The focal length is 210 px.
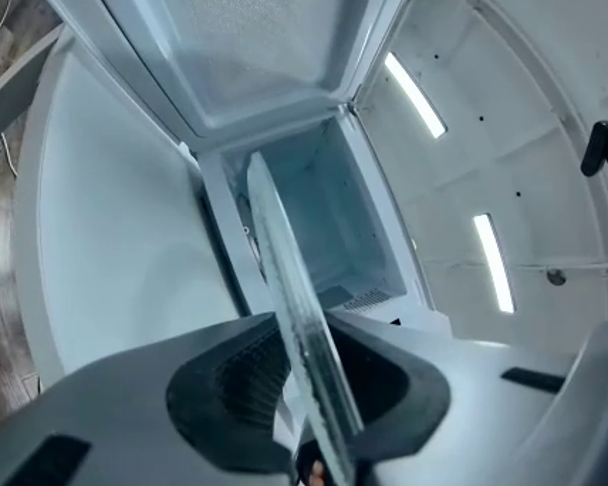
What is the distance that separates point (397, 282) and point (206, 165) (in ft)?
1.027

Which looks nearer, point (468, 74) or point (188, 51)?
point (188, 51)

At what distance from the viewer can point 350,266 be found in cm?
51.0

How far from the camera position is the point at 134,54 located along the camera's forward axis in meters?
0.090

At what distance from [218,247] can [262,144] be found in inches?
6.28

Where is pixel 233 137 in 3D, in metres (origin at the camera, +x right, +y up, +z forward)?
(-0.090, 0.131, 0.240)

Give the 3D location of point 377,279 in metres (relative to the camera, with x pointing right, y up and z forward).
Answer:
(0.132, -0.068, 0.384)

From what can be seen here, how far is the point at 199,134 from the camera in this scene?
0.207 meters

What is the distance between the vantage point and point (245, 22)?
10.5 centimetres

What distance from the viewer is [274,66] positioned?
0.524 feet

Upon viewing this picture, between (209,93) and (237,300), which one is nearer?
(209,93)

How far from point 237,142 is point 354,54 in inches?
6.94

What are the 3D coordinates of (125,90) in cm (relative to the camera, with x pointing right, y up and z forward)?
(-14.8, 11.7, 11.5)

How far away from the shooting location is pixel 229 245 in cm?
26.0

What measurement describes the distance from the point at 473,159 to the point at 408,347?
2.650 meters

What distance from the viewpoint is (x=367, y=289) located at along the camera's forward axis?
1.211 feet

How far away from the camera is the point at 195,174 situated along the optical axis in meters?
0.288

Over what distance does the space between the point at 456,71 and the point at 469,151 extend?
87.9 centimetres

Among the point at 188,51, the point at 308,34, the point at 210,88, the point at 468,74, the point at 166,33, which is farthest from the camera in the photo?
the point at 468,74

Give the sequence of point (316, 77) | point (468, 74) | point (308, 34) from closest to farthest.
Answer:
point (308, 34)
point (316, 77)
point (468, 74)

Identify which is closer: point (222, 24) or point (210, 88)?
point (222, 24)

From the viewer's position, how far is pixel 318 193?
50.2 cm

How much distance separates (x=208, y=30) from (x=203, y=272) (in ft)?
0.743
